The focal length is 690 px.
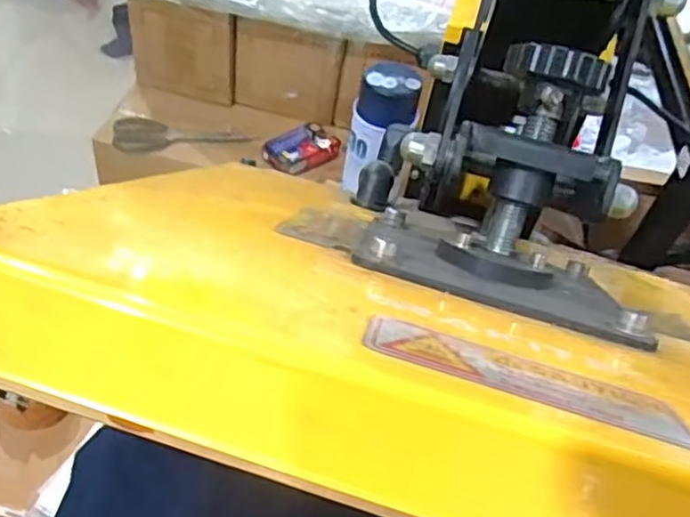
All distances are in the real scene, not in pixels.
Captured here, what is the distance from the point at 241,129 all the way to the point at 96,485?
691 mm

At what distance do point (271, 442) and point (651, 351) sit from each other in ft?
0.600

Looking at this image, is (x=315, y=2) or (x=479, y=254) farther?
(x=315, y=2)

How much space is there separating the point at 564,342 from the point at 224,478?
0.251 metres

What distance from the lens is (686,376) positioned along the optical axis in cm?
27.0

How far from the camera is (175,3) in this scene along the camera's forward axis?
90.0 centimetres

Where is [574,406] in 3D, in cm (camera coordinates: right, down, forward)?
(6.5, 4.2, 20.0)

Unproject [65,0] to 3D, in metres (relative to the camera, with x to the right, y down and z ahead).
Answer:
(-0.853, -0.787, 2.089)

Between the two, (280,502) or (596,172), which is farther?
(280,502)

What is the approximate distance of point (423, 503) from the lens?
0.185 meters

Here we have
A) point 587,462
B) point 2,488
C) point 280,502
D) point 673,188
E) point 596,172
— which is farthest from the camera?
point 673,188

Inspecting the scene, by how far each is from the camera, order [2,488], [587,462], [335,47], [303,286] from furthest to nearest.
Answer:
[335,47] → [2,488] → [303,286] → [587,462]

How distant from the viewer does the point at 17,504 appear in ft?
2.153

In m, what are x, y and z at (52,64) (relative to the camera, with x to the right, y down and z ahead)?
(-0.835, -0.553, 1.944)

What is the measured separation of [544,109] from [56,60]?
192.0 centimetres

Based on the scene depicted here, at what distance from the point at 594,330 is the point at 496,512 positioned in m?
0.140

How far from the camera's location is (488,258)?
1.148 ft

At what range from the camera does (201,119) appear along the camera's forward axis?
99.8cm

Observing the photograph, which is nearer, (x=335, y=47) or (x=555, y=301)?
(x=555, y=301)

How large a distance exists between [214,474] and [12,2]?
2083 mm

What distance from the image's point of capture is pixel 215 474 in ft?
1.414

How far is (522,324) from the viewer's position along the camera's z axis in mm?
282

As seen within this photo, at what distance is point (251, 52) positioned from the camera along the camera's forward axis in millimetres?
963
